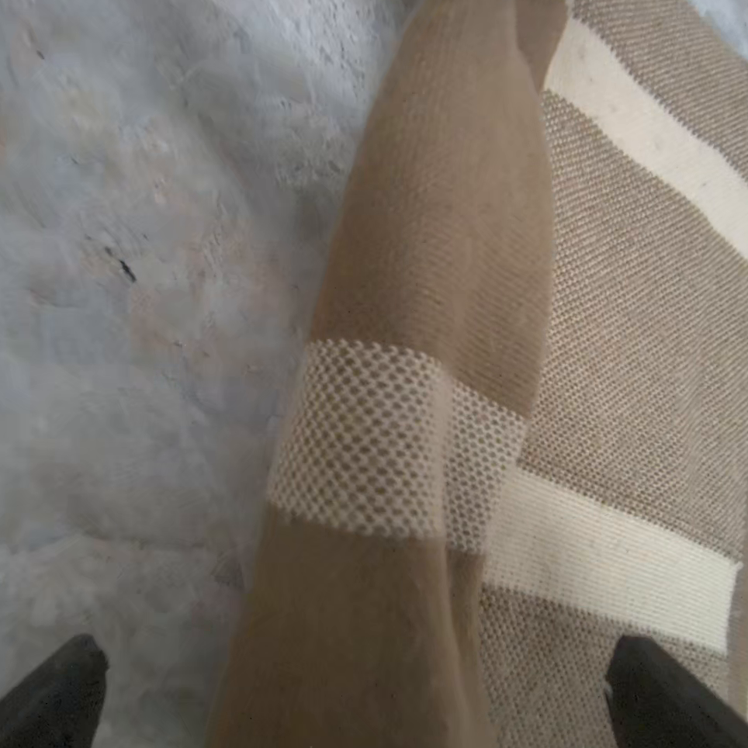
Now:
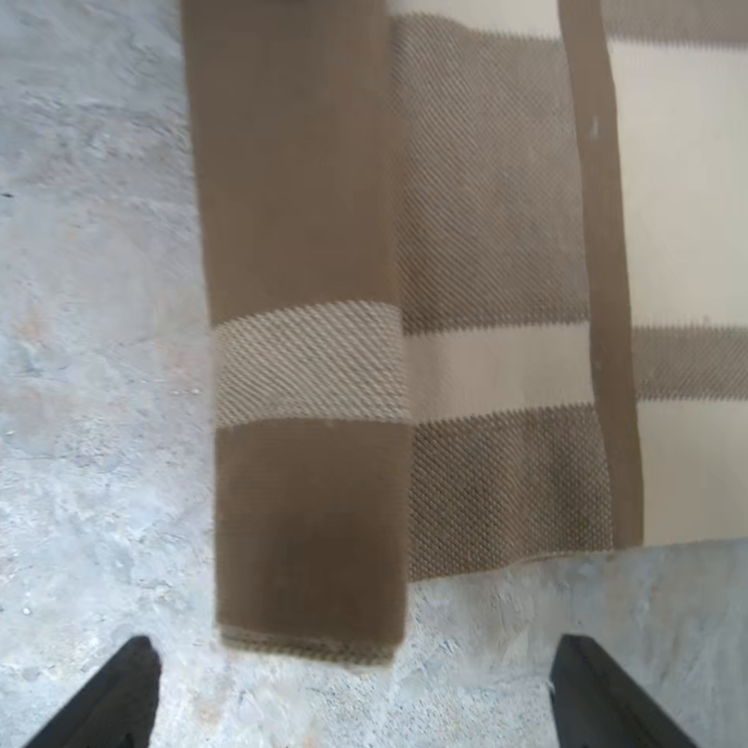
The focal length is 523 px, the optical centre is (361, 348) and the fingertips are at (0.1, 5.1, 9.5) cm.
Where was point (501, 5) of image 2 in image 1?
[737, 223]
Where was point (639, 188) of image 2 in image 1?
out of view
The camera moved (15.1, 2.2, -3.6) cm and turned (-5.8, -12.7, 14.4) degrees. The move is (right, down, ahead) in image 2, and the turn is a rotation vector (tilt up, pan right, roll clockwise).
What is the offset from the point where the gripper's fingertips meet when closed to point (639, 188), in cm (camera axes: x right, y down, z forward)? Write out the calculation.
In image 1: out of view, so can't triangulate
Depth by eye: about 24.1 cm
Right of the camera: about 12.9 cm
Down from the camera: about -6.9 cm
From the fingertips = (right, down, depth) - fingertips = (12.9, -6.9, 24.1) - (0.1, 5.1, 9.5) = (12.8, -12.0, 14.6) cm
Between the fingers? no
